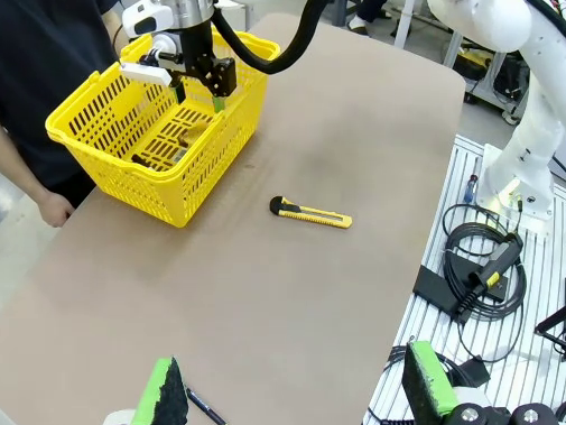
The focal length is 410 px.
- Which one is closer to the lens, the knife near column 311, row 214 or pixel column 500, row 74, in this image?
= knife near column 311, row 214
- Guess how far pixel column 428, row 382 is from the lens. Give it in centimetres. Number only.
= 10.7
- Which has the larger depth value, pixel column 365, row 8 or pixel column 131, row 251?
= pixel column 365, row 8
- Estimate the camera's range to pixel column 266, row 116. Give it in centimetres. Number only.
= 84.1
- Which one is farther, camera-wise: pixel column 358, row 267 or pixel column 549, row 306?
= pixel column 549, row 306
